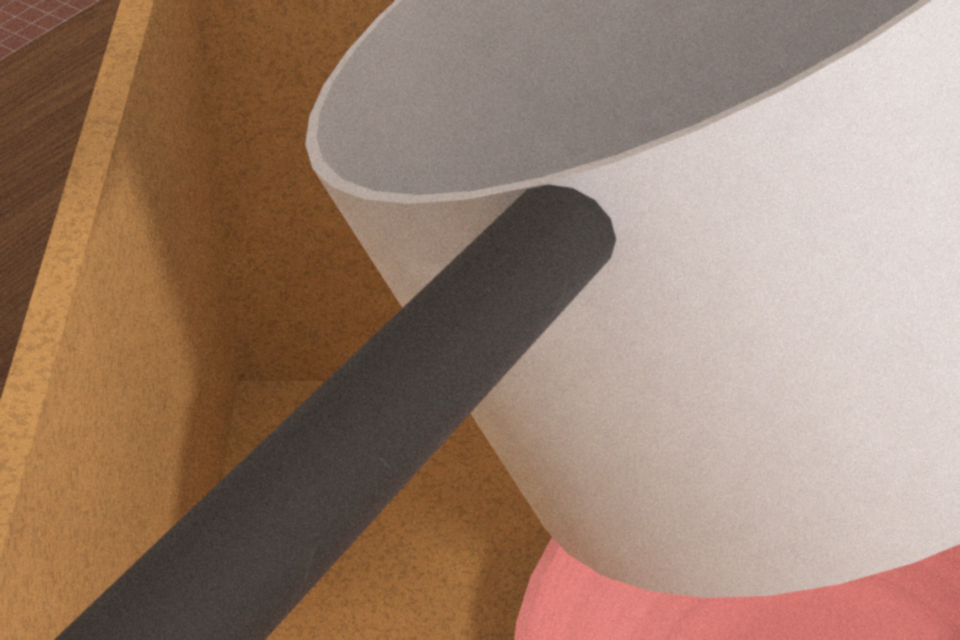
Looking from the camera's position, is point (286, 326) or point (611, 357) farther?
point (286, 326)

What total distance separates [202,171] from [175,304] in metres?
0.072

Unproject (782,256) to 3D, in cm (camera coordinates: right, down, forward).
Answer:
(5.9, -1.2, 38.6)

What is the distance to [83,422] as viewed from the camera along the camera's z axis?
502 millimetres

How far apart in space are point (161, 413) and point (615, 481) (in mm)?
221

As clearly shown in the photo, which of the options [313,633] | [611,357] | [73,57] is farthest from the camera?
[73,57]

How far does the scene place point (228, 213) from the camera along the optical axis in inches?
29.01

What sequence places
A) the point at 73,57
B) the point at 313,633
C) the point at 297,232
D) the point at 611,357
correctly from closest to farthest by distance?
the point at 611,357, the point at 313,633, the point at 297,232, the point at 73,57

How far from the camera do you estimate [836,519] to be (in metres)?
0.420

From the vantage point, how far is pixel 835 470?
413mm

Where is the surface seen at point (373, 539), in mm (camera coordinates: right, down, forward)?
(-39, 81, 723)

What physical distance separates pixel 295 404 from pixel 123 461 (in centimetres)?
22.6

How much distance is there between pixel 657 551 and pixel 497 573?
26.8cm

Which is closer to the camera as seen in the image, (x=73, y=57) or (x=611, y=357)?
(x=611, y=357)

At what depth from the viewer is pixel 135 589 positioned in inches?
10.80

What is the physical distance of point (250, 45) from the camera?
0.689m

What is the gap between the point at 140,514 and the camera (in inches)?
22.88

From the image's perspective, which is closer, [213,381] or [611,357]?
[611,357]

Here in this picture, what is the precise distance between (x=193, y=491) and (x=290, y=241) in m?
0.114

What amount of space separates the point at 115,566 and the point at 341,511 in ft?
0.845

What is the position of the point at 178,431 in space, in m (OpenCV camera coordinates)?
(-0.099, 0.037, 0.647)

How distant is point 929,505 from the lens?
1.367 feet

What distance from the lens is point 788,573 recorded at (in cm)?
43.2
